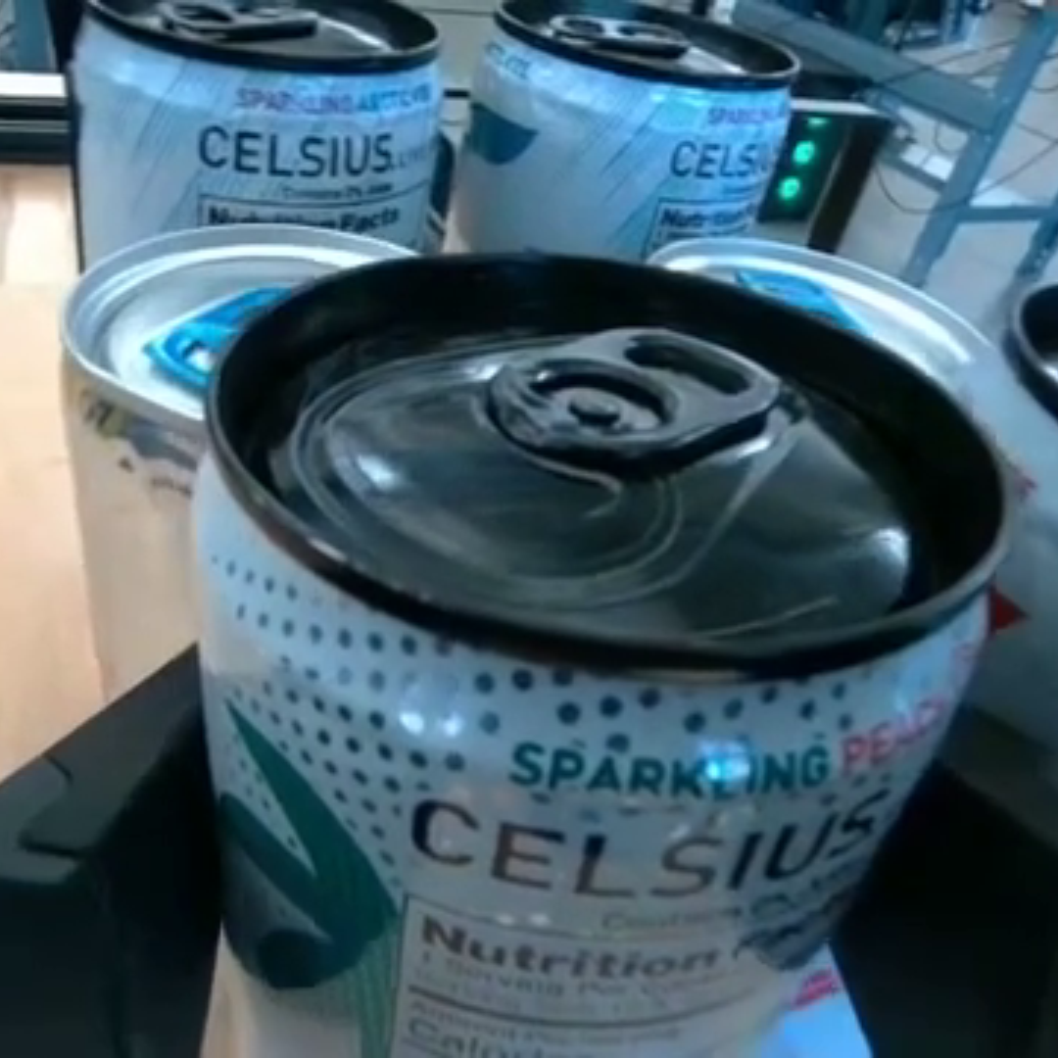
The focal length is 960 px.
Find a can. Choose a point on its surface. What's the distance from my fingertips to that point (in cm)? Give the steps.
Where the fingertips would meet: pixel (497, 692), depth ≈ 10.9 cm
Can: pixel (627, 119), depth ≈ 15.4 cm
Ahead = object depth − fingertip depth = 15.4 − 10.9 = 4.5 cm
Right of the fingertips ≈ 2.5 cm
Down from the fingertips ≈ -8.5 cm
Straight-line distance = √(ahead² + right² + down²) = √(4.5² + 2.5² + (-8.5)²) = 9.9 cm
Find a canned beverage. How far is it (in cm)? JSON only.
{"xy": [254, 104], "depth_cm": 13.0}
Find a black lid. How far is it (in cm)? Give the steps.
Position in the image: (601, 465)
Edges: (215, 385), (999, 542)
Apparent size = √((999 − 215)² + (542 − 385)²) = 800 px
Real size ≈ 5.8 cm
Distance from the camera = focal length × real size ÷ apparent size = 960 × 5.8 ÷ 800 = 7.0 cm
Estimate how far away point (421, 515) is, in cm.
7.0
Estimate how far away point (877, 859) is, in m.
0.075
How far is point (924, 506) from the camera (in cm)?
7.6
